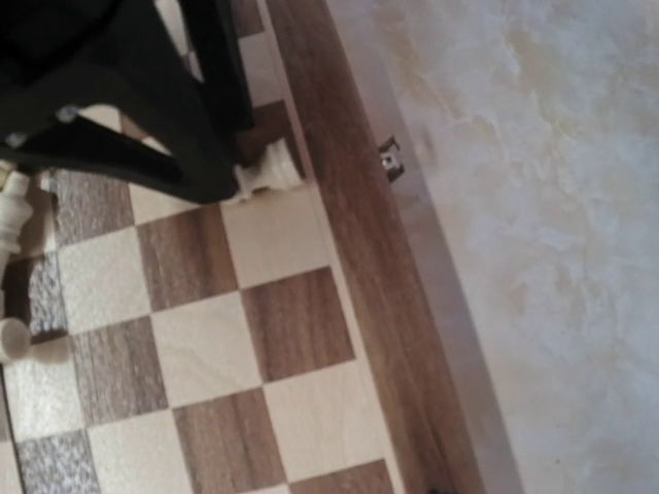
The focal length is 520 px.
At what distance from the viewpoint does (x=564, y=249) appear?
0.187m

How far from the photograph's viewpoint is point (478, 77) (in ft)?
0.674

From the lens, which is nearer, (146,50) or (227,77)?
(146,50)

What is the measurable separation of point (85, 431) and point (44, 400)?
18 millimetres

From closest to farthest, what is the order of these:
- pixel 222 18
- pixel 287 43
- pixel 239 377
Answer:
pixel 222 18 < pixel 239 377 < pixel 287 43

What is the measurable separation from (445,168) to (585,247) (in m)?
0.062

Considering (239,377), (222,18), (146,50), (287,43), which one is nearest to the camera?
(146,50)

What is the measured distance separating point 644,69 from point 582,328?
0.394 feet

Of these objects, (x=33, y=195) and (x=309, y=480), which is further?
(x=33, y=195)

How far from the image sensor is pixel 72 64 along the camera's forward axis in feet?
0.275

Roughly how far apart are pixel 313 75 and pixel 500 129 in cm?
7.7

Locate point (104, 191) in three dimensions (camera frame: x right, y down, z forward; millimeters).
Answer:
(-76, -19, 174)

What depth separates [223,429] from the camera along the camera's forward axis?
154 millimetres

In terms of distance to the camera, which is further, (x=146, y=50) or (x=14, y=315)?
(x=14, y=315)

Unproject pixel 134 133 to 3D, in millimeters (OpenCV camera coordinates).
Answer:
(-68, -41, 180)

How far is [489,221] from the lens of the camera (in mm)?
191

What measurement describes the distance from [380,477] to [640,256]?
5.08 inches

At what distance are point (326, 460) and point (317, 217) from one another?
0.076 meters

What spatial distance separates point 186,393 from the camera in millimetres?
157

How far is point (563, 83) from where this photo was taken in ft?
0.667

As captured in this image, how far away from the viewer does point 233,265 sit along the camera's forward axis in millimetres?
166

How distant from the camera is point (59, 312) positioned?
16.5 cm

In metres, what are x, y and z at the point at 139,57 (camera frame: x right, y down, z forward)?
(-0.034, -0.035, 0.091)
